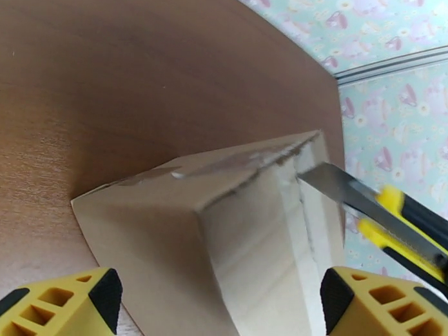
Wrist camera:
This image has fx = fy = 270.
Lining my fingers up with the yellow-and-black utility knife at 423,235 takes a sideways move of 9 cm right.
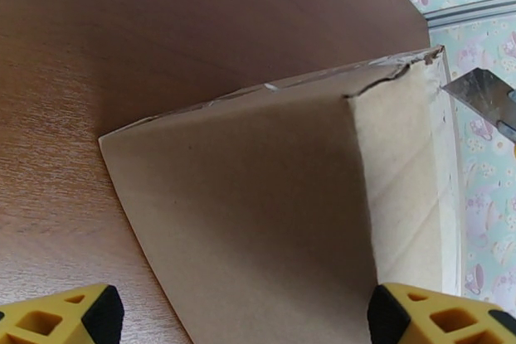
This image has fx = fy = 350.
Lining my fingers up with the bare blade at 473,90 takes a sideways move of 8 cm right.
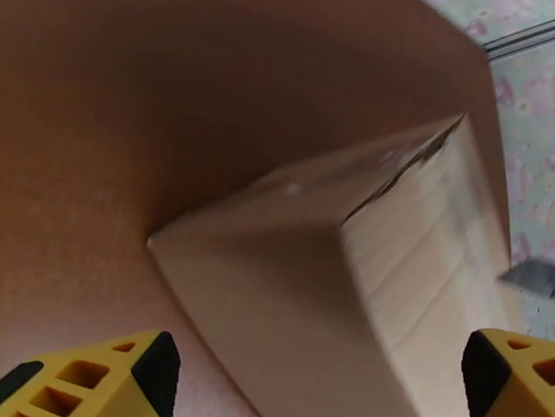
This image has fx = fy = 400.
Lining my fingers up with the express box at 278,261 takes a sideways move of 2 cm left.
